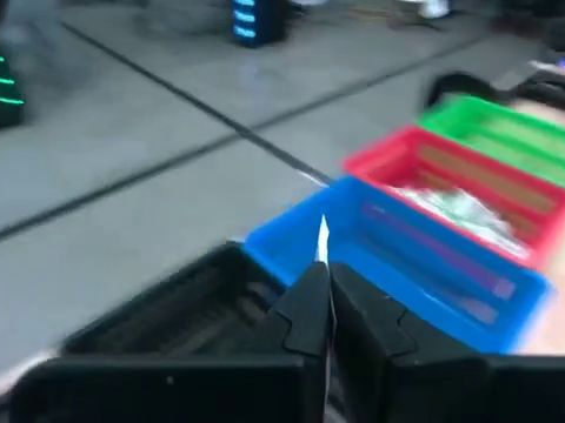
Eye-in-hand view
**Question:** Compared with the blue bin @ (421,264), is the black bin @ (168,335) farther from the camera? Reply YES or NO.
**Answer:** NO

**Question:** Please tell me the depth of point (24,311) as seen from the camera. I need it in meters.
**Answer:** 1.31 meters

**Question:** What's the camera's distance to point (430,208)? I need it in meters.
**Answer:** 0.31 meters

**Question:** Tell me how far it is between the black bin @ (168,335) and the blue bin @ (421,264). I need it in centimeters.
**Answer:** 18 centimeters

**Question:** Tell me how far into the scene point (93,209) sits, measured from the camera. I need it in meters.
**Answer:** 1.71 meters

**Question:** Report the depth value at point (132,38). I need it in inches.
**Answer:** 141 inches

